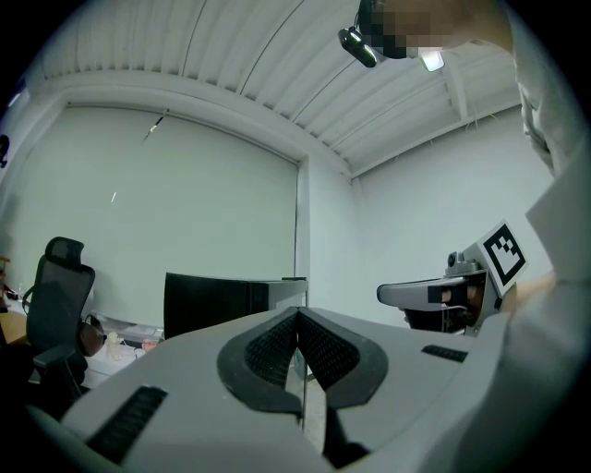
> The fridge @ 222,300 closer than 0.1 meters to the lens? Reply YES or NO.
NO
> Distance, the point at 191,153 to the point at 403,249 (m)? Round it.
2.6 meters
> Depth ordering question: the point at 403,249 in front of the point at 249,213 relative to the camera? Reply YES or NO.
NO
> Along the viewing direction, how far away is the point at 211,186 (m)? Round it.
1.1 meters
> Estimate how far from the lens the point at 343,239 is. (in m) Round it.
1.7 meters
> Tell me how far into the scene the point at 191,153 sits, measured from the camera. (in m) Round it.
1.0 meters
